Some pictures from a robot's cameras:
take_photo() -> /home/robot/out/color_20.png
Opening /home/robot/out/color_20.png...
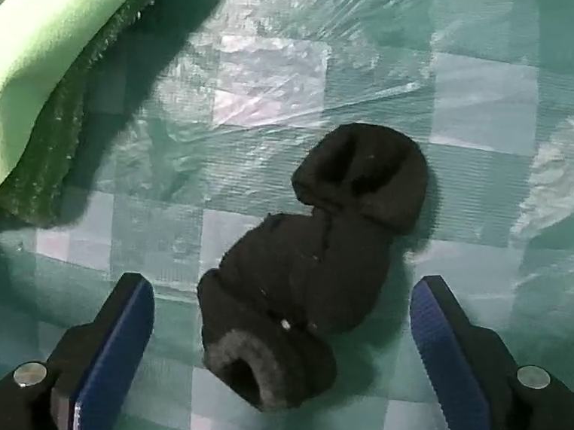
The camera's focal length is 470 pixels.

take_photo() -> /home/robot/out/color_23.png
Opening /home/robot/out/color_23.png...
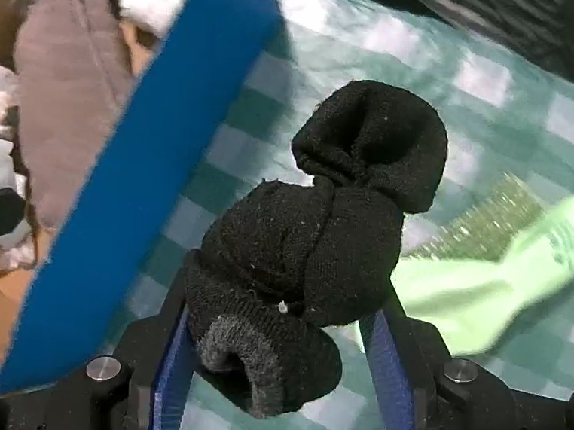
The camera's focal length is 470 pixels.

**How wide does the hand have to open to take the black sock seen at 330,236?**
~4.1 centimetres

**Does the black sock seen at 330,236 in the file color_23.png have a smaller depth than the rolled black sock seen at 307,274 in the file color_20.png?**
yes

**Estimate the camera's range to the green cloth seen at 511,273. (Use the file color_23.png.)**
~22.4 centimetres

